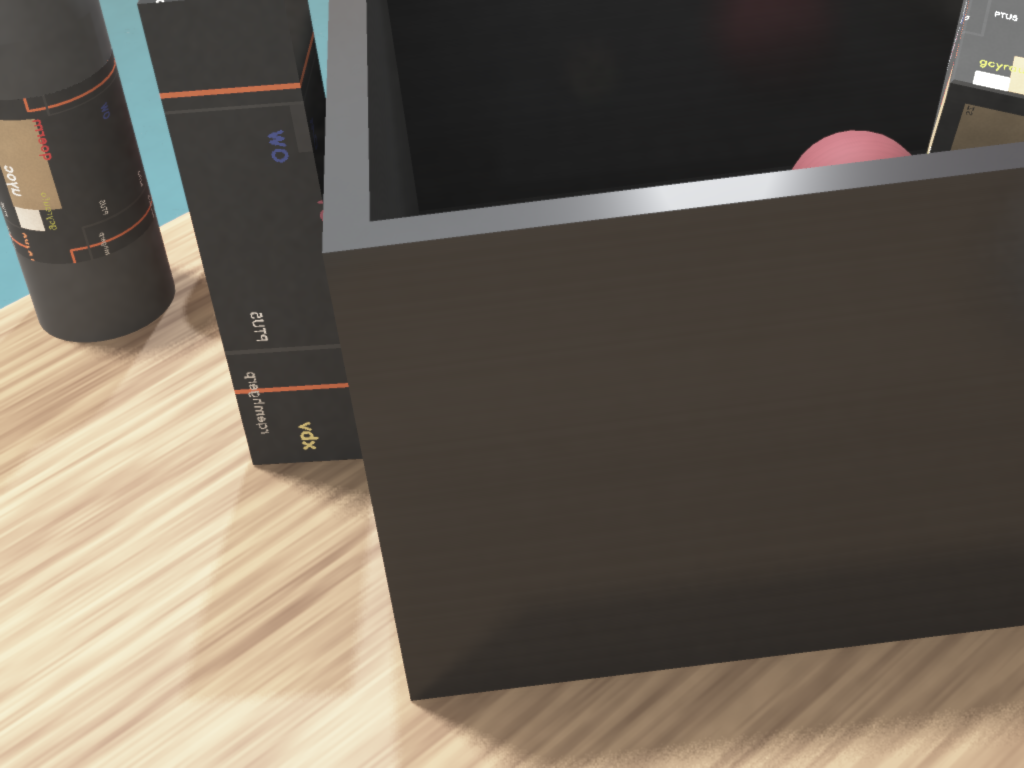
> Depth reading at the spot at [215, 339], in meters?
0.695 metres
> Depth to the spot at [583, 179], please. (Unit: meters)
0.749 metres
> Estimate the distance from the camera to the spot at [404, 207]. (Unit: meters)
0.624 metres
> i need the depth for the spot at [566, 590]
(Unit: meters)
0.502 metres
> depth of the spot at [814, 348]
(Unit: meters)
0.453 metres
> Where along the depth axis is the spot at [287, 563], counting from the camera, in meters?
0.583 metres
> Tell me the distance between the camera and the spot at [97, 66]. (Unit: meters)
0.643 metres
